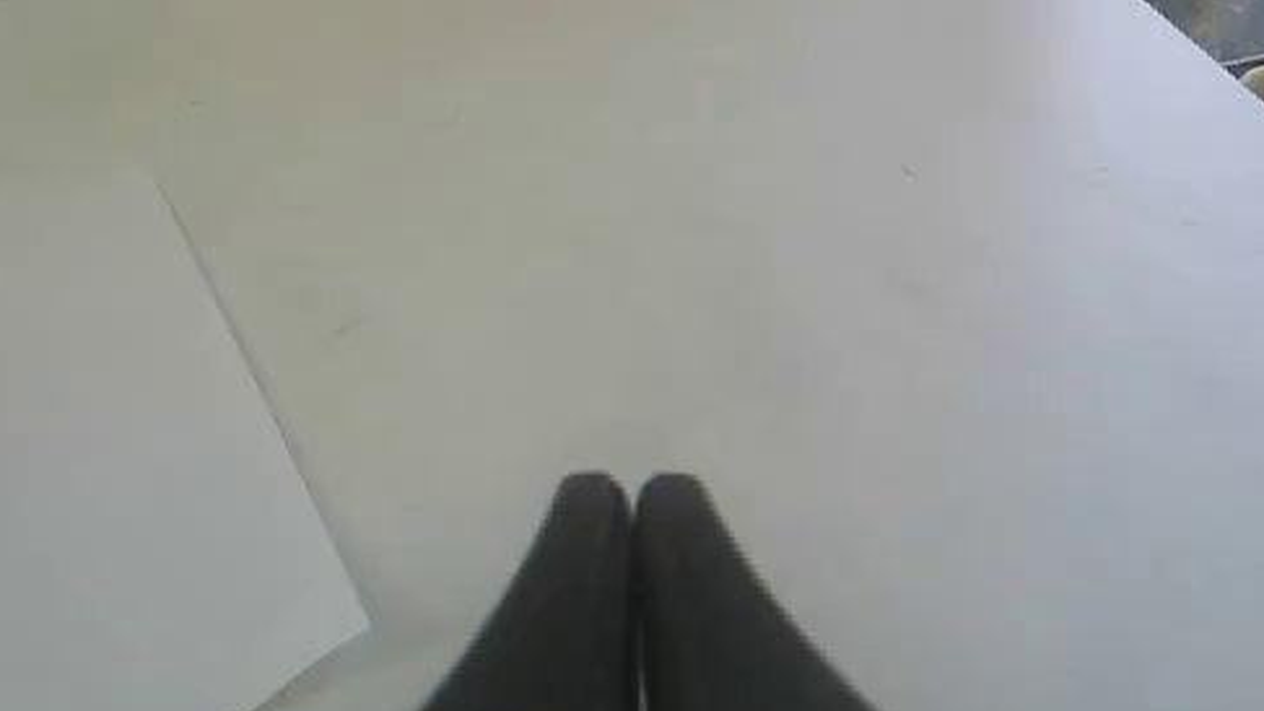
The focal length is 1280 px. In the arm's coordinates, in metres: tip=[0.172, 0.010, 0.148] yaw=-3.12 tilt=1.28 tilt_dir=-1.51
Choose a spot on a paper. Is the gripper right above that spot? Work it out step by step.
Paper: at (16, 447)
Going straight down, the gripper lands: below the image
Gap right in the image ≈ -0.191 m
Gap up in the image ≈ 0.185 m
Image right, in the arm's axes = (cos(yaw), sin(yaw)) = (cos(-3.12), sin(-3.12)) = (-1.000, -0.022)
Image up, in the arm's axes = (-sin(yaw), cos(yaw)) = (0.022, -1.000)
Move = gap right × image right + gap up × image up = -0.191 × (-1.000, -0.022) + 0.185 × (0.022, -1.000) = (0.195, -0.181) m
Goal = tip + move = (0.172, 0.010) + (0.195, -0.181) = (0.367, -0.171) m
Distance to move = √(0.195² + (-0.181)²) = 0.266 m
Lined up (within 0.02 m)? 0.266 ≥ 0.02, so no
